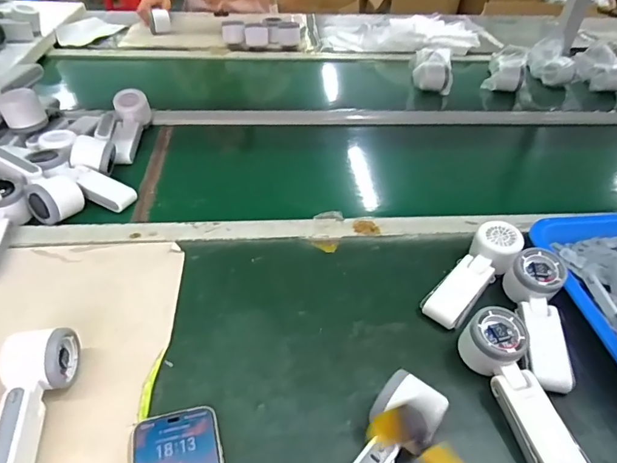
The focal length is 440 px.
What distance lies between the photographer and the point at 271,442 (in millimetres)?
415

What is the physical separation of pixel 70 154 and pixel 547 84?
41.72 inches

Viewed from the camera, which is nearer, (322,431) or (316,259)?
(322,431)

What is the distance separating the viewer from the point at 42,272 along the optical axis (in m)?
0.565

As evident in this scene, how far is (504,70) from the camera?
1.033 m

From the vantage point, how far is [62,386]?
427mm

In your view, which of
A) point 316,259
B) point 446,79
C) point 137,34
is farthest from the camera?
point 137,34

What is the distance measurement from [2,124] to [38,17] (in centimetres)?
56.7

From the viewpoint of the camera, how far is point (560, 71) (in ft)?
3.516

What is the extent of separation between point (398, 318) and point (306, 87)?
49.95 inches

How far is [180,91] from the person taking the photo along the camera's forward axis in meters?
1.613

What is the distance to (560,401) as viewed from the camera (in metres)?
0.449

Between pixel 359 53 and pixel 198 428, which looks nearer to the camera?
pixel 198 428

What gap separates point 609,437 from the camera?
42.7cm

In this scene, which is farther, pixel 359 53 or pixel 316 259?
pixel 359 53

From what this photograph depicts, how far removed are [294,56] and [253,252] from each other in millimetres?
749

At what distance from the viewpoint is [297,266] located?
0.584m

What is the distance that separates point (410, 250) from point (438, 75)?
571mm

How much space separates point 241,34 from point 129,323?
3.066ft

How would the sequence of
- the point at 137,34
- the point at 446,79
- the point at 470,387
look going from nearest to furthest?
1. the point at 470,387
2. the point at 446,79
3. the point at 137,34

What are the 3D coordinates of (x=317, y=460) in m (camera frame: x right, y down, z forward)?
(0.009, 0.210, 0.400)

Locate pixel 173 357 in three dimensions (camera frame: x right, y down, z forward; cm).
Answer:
(-14.6, 13.7, 47.8)

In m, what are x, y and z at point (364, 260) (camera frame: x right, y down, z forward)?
(0.074, 0.040, 0.594)
